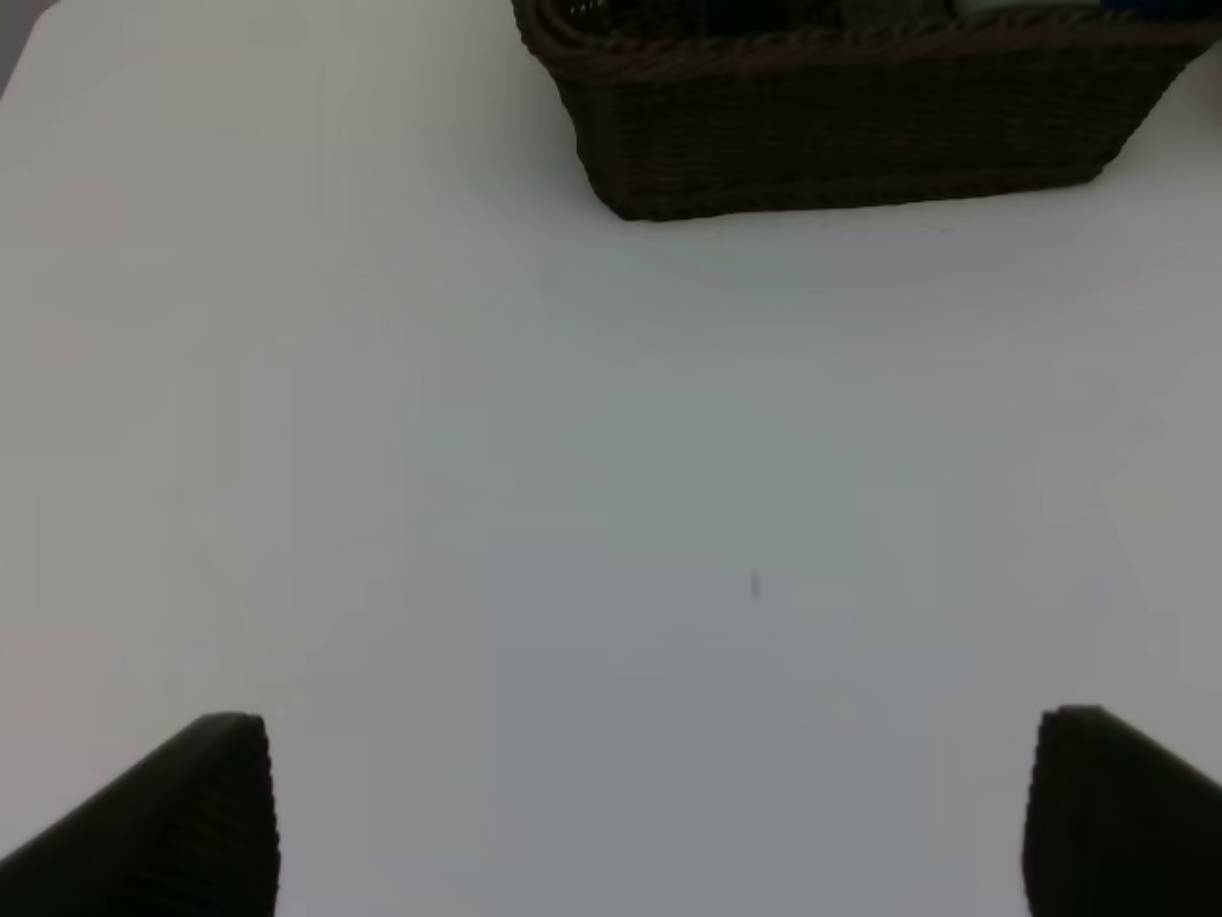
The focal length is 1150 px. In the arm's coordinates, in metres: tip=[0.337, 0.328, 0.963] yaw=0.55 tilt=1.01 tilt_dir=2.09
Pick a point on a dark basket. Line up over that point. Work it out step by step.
Dark basket: pixel (860, 136)
Spot straight below the gripper: below the image
Offset right in the image ≈ 0.108 m
Offset up in the image ≈ 0.341 m
Image right, in the arm's axes = (cos(yaw), sin(yaw)) = (cos(0.55), sin(0.55)) = (0.853, 0.523)
Image up, in the arm's axes = (-sin(yaw), cos(yaw)) = (-0.523, 0.853)
Move = offset right * image right + offset up * image up = 0.108 * (0.853, 0.523) + 0.341 * (-0.523, 0.853) = (-0.086, 0.347) m
New position = tip + move = (0.337, 0.328) + (-0.086, 0.347) = (0.251, 0.675) m
Length of the move = sqrt((-0.086)^2 + 0.347^2) = 0.357 m
Lined up before moving (within 0.02 m)? 0.357 >= 0.02, so no
